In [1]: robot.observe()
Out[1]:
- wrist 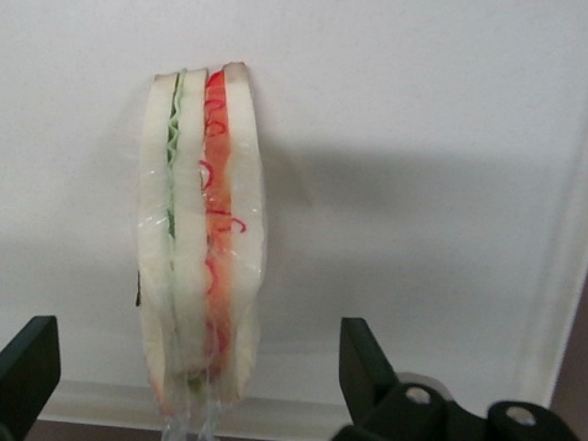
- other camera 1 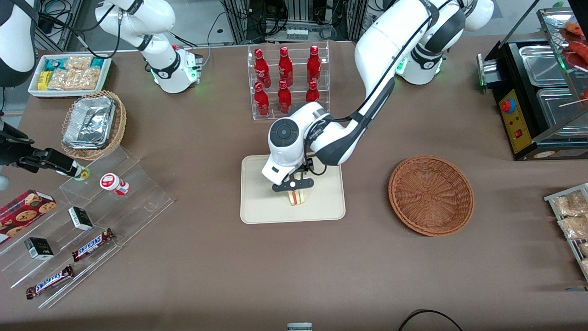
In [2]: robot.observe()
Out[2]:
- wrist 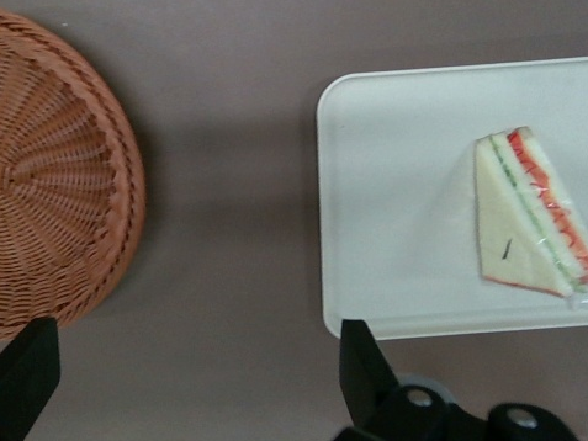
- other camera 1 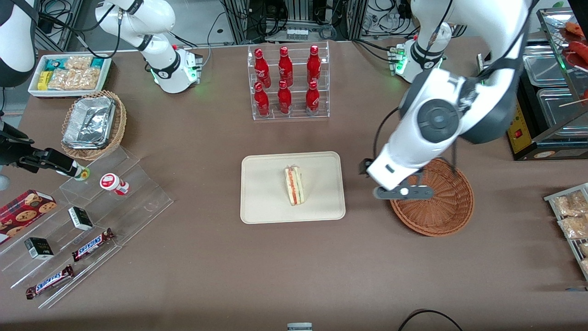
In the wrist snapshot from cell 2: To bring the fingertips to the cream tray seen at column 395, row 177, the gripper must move 16 centimetres right, 0 centimetres up and 28 centimetres forward.
